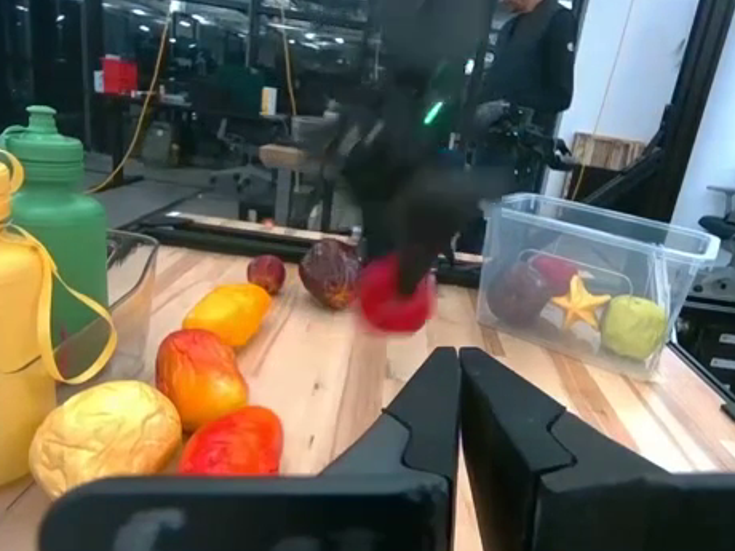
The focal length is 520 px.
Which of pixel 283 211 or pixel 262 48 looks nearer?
pixel 283 211

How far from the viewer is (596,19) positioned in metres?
3.377

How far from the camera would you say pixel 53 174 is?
1.251 feet

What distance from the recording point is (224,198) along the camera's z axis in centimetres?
398.3

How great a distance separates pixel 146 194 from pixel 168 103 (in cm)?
84.9

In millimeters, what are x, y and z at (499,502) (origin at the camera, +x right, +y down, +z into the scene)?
(19, 33, 74)

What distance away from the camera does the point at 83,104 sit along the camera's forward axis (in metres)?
4.580

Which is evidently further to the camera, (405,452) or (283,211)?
(283,211)

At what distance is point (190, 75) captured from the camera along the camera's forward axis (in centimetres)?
445.4

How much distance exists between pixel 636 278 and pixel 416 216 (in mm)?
306

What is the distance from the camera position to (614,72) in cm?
347.5

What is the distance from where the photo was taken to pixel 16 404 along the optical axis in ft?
1.002

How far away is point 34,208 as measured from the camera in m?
0.375

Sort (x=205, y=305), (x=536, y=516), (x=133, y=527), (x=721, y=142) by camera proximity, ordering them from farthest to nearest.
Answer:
(x=721, y=142) → (x=205, y=305) → (x=536, y=516) → (x=133, y=527)

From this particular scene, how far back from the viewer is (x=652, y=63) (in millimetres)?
3463

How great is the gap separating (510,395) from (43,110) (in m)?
0.417

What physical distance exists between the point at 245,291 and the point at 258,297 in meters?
0.015

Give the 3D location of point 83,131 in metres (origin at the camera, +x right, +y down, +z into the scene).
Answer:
(-2.410, -1.229, 4.647)

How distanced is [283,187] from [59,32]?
334.2 centimetres

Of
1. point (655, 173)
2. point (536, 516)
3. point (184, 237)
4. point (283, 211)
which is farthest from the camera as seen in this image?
point (283, 211)

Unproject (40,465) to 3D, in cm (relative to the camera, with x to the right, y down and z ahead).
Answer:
(-17.3, 10.1, 28.9)

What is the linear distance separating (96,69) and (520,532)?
527.7cm

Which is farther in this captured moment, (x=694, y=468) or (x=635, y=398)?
(x=635, y=398)
